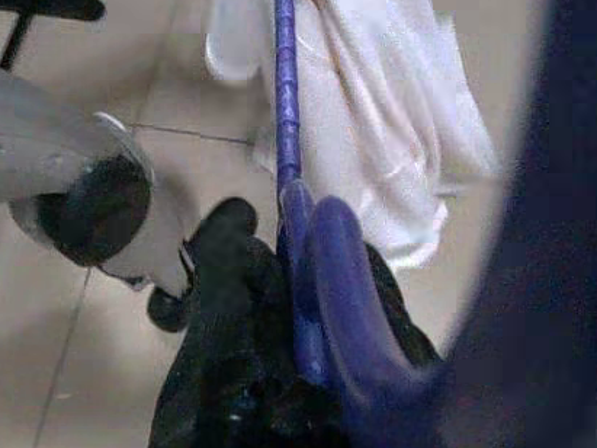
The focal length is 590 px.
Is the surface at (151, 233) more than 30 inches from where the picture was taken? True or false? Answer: false
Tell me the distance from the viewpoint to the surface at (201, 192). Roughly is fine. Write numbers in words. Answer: thirty inches
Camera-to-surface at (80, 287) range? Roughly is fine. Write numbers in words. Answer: thirty inches
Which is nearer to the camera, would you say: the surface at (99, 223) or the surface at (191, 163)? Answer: the surface at (99, 223)
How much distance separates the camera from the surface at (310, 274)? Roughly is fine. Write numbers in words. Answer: three inches
